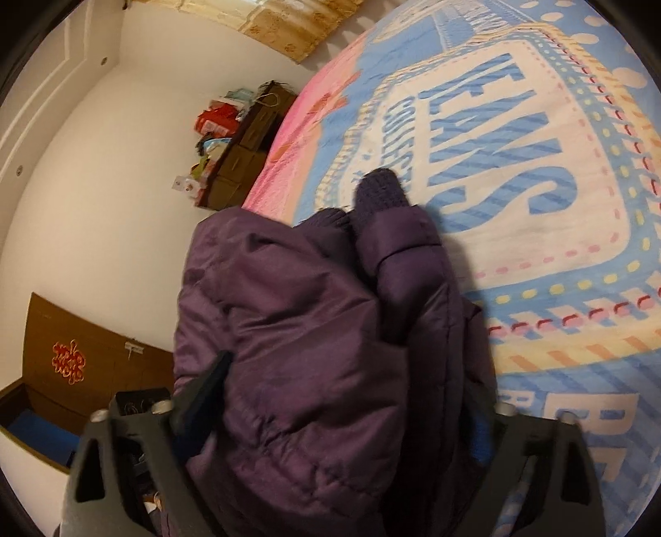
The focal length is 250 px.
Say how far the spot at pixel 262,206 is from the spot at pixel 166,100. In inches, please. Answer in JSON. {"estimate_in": 89.9}
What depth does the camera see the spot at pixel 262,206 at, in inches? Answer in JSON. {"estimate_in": 19.1}
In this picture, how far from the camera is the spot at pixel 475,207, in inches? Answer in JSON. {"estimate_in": 4.6}
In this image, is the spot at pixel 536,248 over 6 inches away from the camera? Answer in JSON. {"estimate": false}
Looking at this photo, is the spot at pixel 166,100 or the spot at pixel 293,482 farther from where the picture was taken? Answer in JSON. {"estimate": "spot at pixel 166,100"}
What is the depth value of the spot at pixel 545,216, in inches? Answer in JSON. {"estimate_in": 3.3}
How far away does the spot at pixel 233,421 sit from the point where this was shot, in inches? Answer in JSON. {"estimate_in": 3.2}
